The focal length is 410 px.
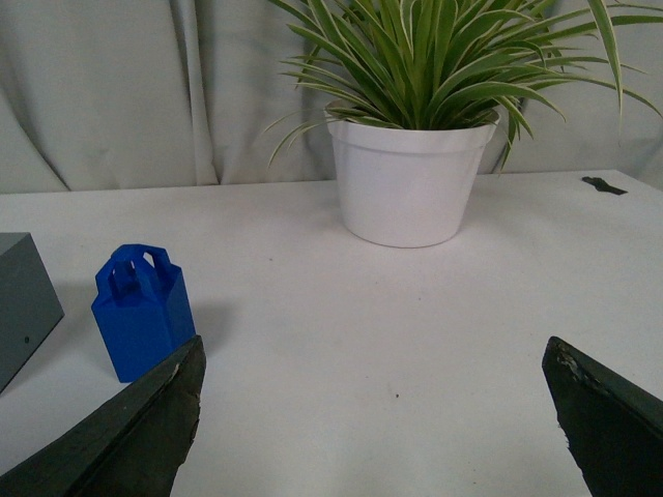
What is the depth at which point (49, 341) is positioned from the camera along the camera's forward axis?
33.0cm

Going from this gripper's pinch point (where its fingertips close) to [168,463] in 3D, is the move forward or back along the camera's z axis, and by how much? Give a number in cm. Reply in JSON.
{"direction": "back", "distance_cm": 1.9}

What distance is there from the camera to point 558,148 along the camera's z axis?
65.2 centimetres

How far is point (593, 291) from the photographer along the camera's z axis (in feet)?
1.27

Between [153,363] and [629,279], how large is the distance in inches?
17.32

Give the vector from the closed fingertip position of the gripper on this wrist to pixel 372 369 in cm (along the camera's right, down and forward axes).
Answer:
(2.2, 6.3, 20.5)

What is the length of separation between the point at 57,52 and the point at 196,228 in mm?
262

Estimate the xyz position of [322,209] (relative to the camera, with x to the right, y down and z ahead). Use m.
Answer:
(-0.012, -0.058, 0.547)

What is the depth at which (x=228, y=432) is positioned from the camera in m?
0.26

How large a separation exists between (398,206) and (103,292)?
278 mm

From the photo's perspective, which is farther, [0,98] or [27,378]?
[0,98]

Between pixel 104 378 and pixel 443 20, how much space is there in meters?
0.37

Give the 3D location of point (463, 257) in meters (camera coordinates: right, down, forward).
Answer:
(0.141, 0.004, 0.442)

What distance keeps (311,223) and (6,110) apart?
0.40m

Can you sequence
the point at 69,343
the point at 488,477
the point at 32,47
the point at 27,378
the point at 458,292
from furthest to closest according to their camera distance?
the point at 32,47 → the point at 458,292 → the point at 69,343 → the point at 27,378 → the point at 488,477

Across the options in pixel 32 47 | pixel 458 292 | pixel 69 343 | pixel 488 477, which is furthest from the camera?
pixel 32 47

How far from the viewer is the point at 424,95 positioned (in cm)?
39.2

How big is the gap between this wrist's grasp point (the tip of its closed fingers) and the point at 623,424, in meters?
0.05

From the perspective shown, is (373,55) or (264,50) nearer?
(373,55)

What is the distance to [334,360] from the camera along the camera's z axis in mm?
313

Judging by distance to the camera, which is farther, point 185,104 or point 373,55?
point 185,104

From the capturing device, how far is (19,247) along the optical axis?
0.987 feet

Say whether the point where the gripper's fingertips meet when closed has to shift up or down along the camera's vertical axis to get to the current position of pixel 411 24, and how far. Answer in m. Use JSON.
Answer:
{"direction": "up", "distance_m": 0.221}

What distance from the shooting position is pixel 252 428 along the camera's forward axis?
0.859ft

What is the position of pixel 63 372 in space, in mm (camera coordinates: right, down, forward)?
(-198, 88, 302)

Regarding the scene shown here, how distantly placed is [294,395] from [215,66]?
41.8cm

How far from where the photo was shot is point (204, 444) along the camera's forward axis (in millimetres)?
251
